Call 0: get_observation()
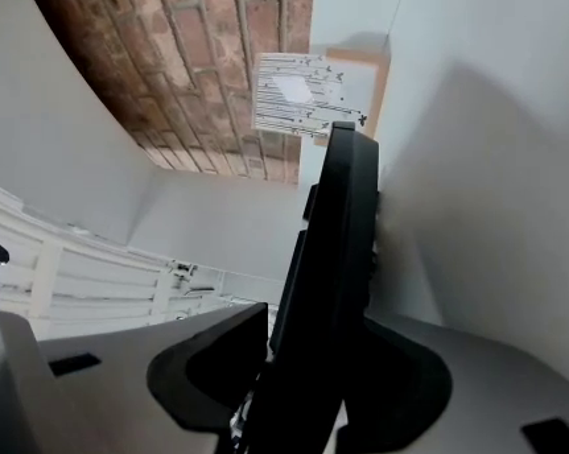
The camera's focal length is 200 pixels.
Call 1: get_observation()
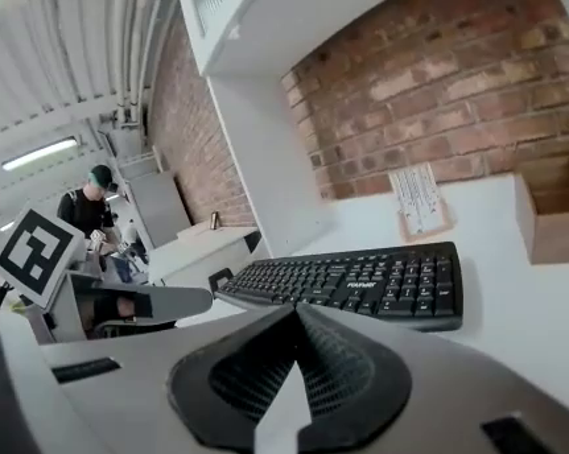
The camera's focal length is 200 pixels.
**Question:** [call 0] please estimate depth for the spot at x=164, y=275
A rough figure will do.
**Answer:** Around 2865 millimeters

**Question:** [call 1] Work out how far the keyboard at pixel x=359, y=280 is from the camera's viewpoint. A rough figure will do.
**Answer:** Around 248 millimeters

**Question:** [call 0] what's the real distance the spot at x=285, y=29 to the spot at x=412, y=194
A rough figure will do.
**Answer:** Around 279 millimeters

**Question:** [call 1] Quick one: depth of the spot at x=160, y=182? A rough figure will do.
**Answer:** Around 2141 millimeters

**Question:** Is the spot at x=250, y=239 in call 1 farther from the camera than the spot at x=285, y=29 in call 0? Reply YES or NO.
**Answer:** YES

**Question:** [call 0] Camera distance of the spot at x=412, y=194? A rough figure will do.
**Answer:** Around 109 millimeters

